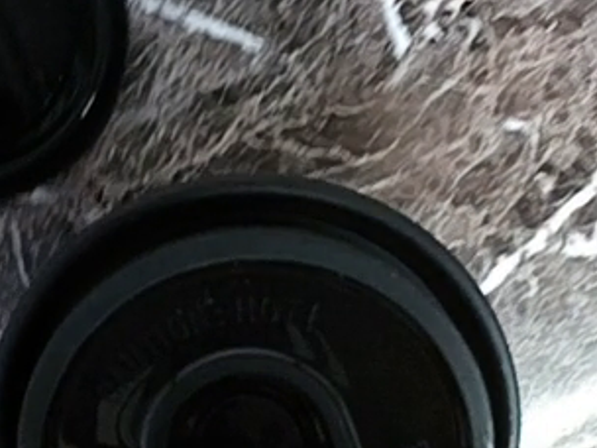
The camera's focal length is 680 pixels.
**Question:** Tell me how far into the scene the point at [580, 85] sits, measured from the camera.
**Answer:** 25.6 centimetres, roughly.

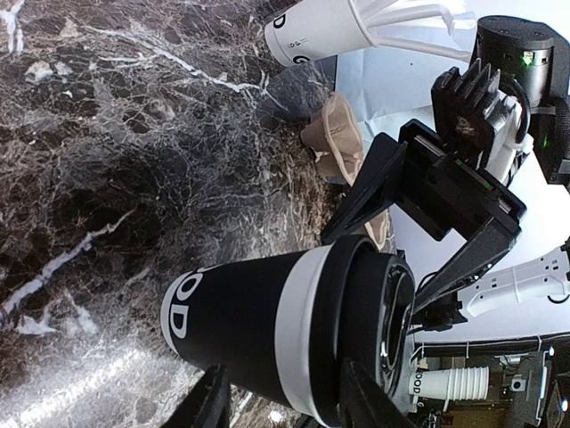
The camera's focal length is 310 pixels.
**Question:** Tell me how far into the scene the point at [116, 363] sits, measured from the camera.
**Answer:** 13.8 centimetres, roughly.

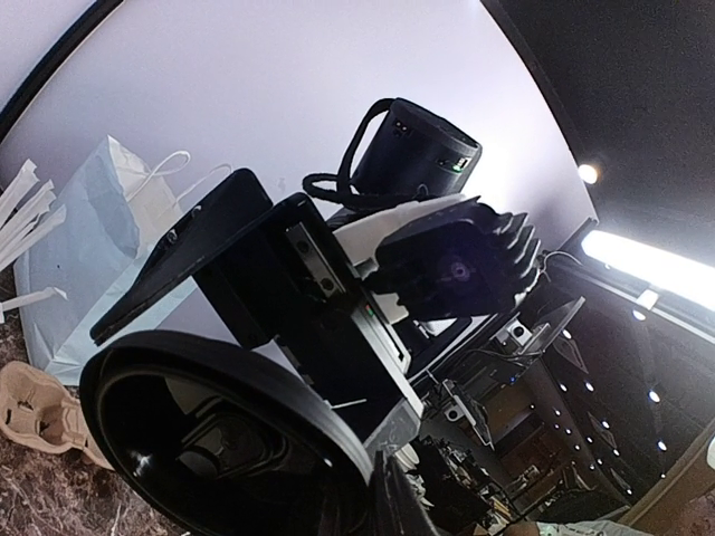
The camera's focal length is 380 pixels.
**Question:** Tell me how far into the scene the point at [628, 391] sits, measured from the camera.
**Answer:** 372.6 centimetres, roughly.

